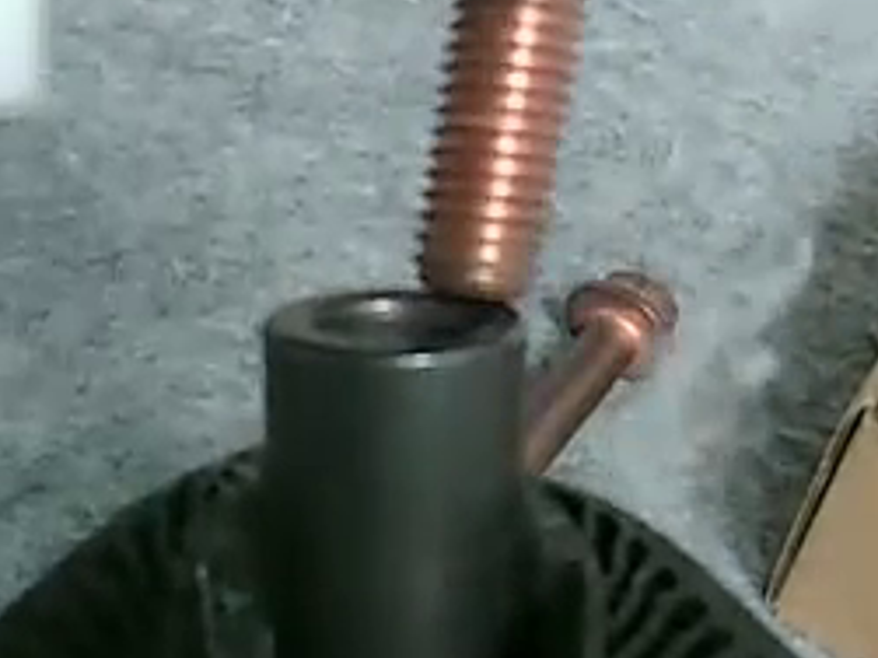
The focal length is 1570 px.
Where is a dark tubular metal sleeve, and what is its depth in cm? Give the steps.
Location: (393, 509)
Endpoints: (264, 565), (533, 565)
Size in pixels = 533 − 264 = 269 px
Physical size ≈ 1.9 cm
Depth = focal length × physical size / size in pixels = 1570 × 1.9 / 269 = 11.1 cm
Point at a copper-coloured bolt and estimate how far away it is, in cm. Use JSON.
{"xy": [620, 316], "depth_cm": 26.6}
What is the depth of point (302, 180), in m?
0.296
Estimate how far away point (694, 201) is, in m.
0.314
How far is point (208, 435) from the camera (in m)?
0.246
